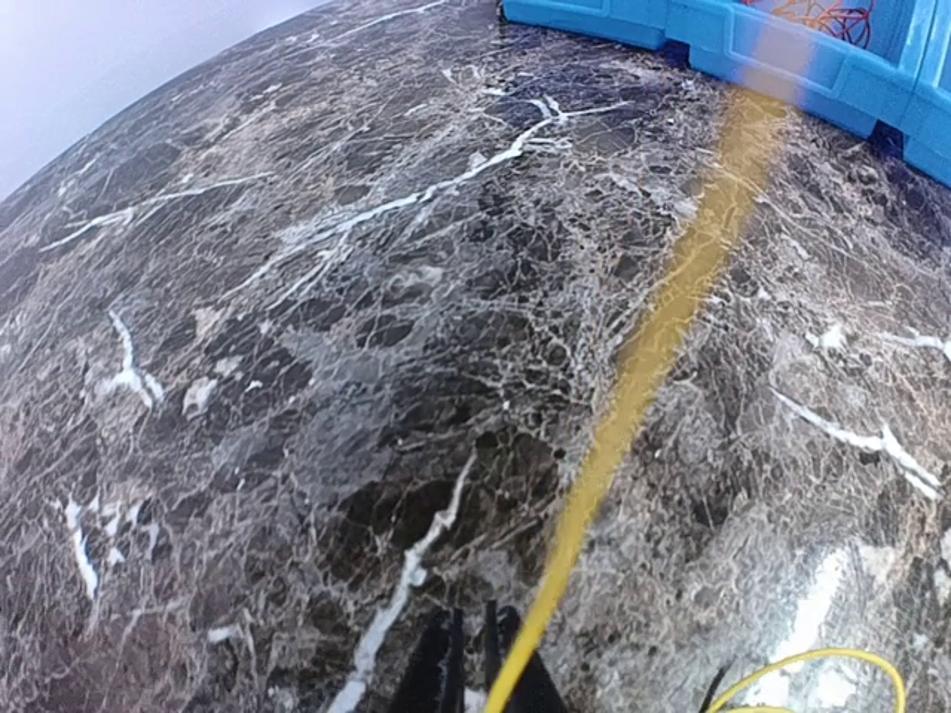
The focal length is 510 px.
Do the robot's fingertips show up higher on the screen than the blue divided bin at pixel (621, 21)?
no
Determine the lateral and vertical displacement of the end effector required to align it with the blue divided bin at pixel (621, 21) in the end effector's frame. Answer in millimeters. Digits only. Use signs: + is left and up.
[-99, 177]
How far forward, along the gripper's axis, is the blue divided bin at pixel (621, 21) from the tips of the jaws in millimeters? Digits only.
274
